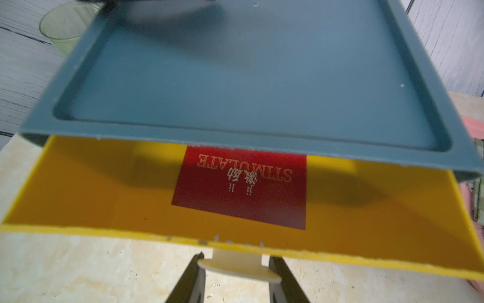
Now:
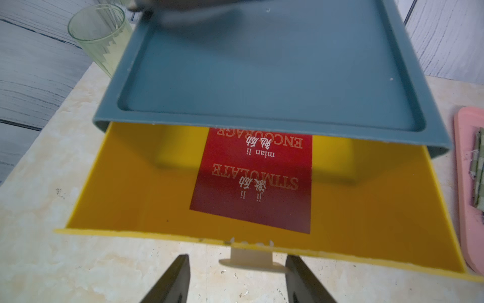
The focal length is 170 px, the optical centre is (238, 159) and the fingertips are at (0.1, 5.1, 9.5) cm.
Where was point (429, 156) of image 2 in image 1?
[455, 181]
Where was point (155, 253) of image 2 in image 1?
[134, 275]
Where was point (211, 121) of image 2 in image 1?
[176, 135]
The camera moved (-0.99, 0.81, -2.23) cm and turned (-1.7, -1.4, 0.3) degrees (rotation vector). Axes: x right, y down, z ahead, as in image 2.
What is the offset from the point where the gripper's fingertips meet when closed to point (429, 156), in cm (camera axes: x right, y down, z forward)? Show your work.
Match in image 1: (455, 181)
Lens distortion: small
Corrected for the turn = (455, 181) rotated by (1.7, 1.4, -0.3) degrees = (466, 175)
Parallax in x = 466 - 429 = 37 px
Pixels from centre = 466 - 238 = 228 px
Depth = (focal length * move right - pixels from centre * move ahead) / parallax = (170 * (-0.99) - 228 * (-2.23)) / 37 = (-168.3 - (-508.44)) / 37 = 340.14 / 37 = 9.2 cm
Right of the camera = (x - centre x) * depth / focal length = (429 - 238) * 9.2 / 170 = 10.3 cm
Down from the camera = (y - centre y) * depth / focal length = (156 - 159) * 9.2 / 170 = -0.2 cm
Offset = (right, down, depth) - fingertips = (10.3, -0.2, 9.2) - (0.1, 5.1, 9.5) = (10.2, -5.3, -0.3) cm
Would the fingertips close on that exact spot? no
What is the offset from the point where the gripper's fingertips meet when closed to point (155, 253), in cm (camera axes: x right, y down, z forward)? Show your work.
Match in image 1: (134, 275)
Lens distortion: small
Corrected for the turn = (134, 275) rotated by (1.7, 1.4, -0.3) degrees = (142, 267)
Parallax in y = 267 - 253 = 14 px
Pixels from centre = 267 - 159 = 108 px
Depth = (focal length * move down - pixels from centre * move ahead) / parallax = (170 * 0.81 - 108 * (-2.23)) / 14 = (137.7 - (-240.84)) / 14 = 378.54 / 14 = 27.0 cm
Right of the camera ≈ -13.3 cm
Down from the camera ≈ 13.8 cm
Offset = (right, down, depth) - fingertips = (-13.3, 13.8, 27.0) - (0.1, 5.1, 9.5) = (-13.4, 8.7, 17.5) cm
Would the fingertips close on that exact spot? no
